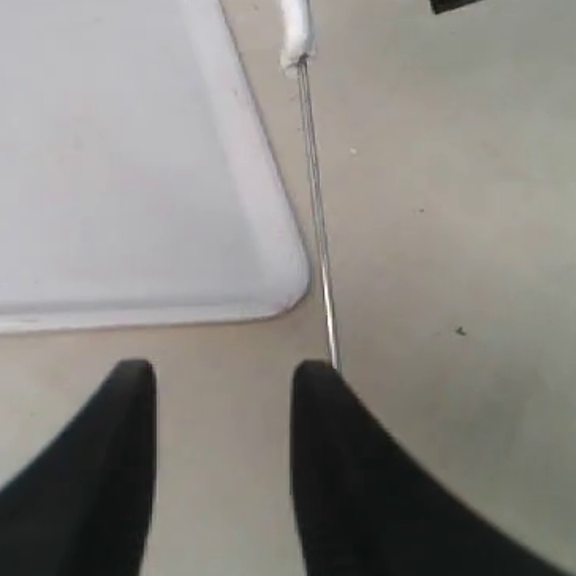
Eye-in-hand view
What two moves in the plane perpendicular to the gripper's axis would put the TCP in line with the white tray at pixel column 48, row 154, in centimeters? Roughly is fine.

left: 8, down: 3

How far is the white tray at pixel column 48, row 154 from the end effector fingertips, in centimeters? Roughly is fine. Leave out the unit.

25

